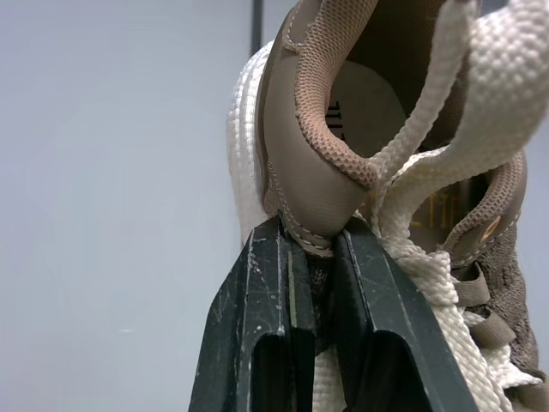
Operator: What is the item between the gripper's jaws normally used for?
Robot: It is worn on the foot to protect it while walking.
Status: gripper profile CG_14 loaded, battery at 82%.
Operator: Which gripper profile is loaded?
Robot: CG_14
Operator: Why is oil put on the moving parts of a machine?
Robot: Oil reduces friction, so the parts move smoothly and wear out more slowly.
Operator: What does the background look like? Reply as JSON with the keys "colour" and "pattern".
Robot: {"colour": "light grey", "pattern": "plain"}
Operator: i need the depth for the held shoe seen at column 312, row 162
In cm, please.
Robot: About 7.3 cm
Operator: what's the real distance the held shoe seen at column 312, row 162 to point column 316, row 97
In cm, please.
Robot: About 1.6 cm
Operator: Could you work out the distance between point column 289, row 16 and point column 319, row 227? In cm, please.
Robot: About 5.2 cm
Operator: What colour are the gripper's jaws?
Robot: Black or dark grey
